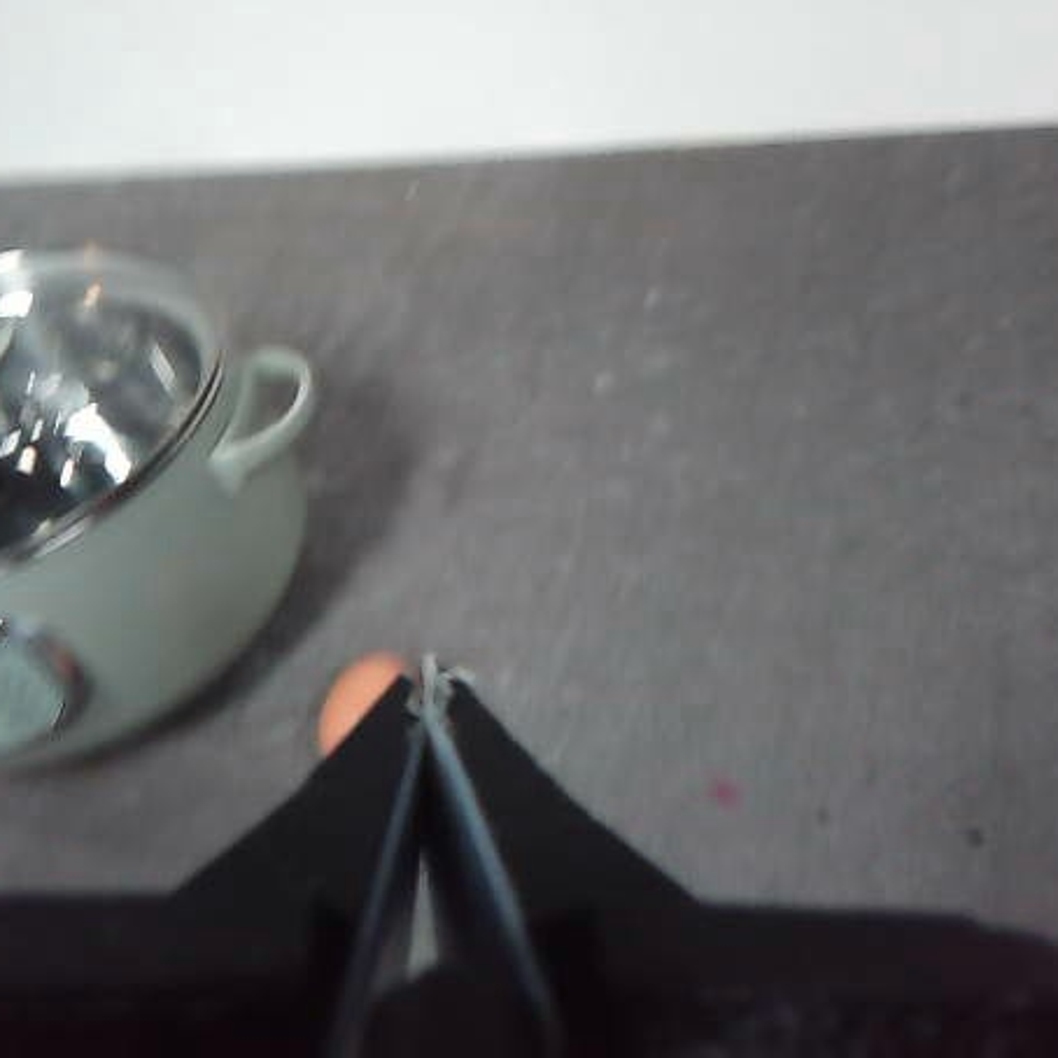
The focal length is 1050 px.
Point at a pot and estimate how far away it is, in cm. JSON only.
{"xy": [8, 558], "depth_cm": 39.1}
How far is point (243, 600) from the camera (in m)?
0.47
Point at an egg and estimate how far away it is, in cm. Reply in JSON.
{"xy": [364, 672], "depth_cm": 44.6}
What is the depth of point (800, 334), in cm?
58.7
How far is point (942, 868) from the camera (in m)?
0.38
